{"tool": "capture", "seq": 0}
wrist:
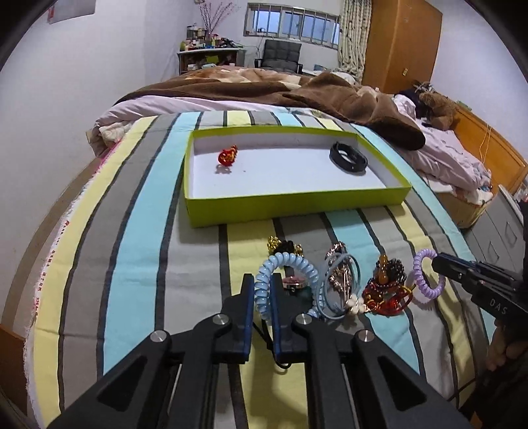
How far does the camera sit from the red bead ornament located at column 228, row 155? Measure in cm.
23.4
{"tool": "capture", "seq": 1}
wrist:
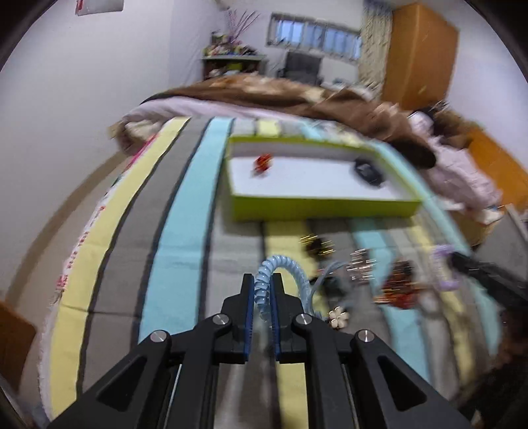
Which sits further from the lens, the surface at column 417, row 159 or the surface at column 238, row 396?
surface at column 417, row 159
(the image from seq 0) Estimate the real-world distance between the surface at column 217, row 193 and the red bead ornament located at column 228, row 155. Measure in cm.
5.7
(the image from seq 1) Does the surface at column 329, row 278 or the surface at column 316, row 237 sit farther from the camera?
surface at column 316, row 237
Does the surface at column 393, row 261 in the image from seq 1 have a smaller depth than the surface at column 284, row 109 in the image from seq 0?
Yes.
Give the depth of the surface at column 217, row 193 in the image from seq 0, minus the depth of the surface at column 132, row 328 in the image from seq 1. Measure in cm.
9.0
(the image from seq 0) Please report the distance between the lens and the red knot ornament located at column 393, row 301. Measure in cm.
13.7
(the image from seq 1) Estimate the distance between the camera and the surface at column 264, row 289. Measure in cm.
12.4
